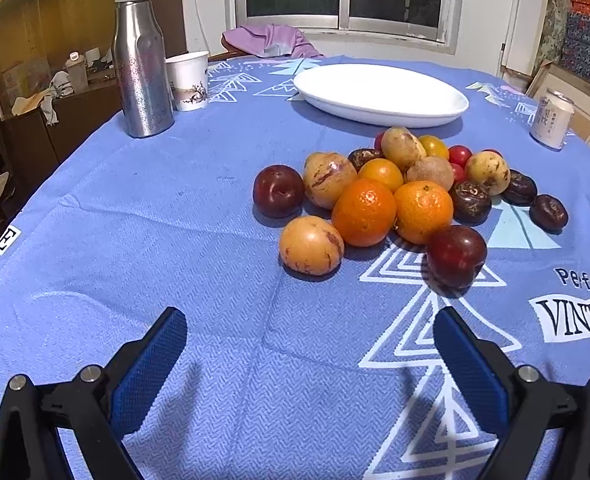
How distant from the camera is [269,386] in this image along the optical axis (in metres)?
0.139

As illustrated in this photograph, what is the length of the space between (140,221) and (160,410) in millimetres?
159

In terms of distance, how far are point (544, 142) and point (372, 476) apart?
0.508 meters

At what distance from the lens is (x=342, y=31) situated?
4.074ft

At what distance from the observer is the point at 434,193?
0.624 ft

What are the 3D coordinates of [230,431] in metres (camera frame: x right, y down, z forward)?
(-0.032, 0.092, 0.121)

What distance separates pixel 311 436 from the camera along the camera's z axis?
0.393ft

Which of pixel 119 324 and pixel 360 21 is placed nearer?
pixel 119 324

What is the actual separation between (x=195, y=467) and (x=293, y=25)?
5.604ft

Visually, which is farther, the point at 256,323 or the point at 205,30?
the point at 205,30

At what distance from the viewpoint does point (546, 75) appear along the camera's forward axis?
0.973 meters

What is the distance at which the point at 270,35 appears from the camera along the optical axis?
1.022 metres

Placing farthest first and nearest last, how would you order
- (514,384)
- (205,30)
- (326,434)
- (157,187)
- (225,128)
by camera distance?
(205,30)
(225,128)
(157,187)
(326,434)
(514,384)

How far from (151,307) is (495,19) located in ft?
5.891

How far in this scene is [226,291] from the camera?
183 mm

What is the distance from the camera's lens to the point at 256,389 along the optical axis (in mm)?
138

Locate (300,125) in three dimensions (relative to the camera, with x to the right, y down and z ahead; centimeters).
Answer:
(0.6, -13.9, 35.1)
